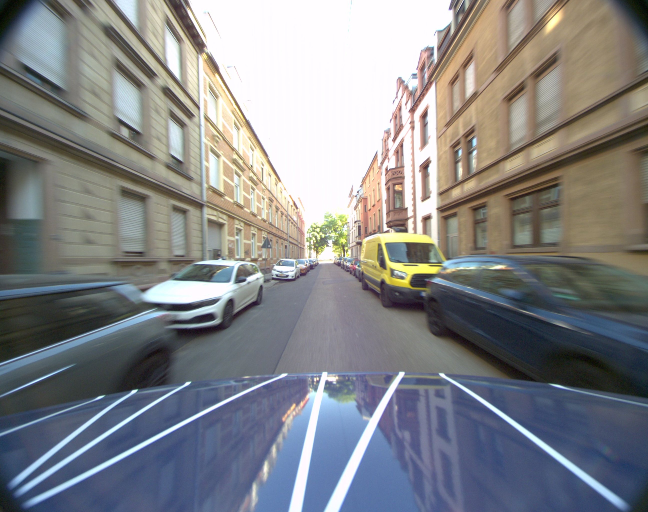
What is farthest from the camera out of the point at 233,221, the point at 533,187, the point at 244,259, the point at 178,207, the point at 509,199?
the point at 244,259

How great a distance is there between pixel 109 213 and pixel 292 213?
3413cm

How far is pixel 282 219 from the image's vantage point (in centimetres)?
3057

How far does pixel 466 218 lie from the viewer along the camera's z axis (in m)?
10.2

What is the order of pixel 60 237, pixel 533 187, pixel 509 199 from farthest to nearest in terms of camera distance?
pixel 509 199 > pixel 533 187 > pixel 60 237

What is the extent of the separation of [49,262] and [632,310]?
29.5 ft

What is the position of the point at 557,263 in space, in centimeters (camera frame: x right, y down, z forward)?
(639, 15, 626)

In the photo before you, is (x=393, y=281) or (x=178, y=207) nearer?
(x=393, y=281)

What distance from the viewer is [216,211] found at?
11563mm

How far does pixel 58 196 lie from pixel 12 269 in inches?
66.3

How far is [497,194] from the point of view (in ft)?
27.6

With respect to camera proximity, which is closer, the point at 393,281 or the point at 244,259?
the point at 393,281

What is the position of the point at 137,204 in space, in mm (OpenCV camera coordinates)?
(-5864, -1683, 7091)

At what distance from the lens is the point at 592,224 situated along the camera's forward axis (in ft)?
17.8

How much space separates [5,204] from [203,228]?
233 inches

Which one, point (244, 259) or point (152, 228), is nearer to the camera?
point (152, 228)

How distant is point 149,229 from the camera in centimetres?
733

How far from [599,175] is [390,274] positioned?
5218mm

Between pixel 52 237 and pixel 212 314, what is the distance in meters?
3.67

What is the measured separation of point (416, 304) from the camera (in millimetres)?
5971

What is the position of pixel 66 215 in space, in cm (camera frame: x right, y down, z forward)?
(-567, -93, 499)

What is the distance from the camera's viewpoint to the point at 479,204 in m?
9.39

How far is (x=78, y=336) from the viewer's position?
2002mm
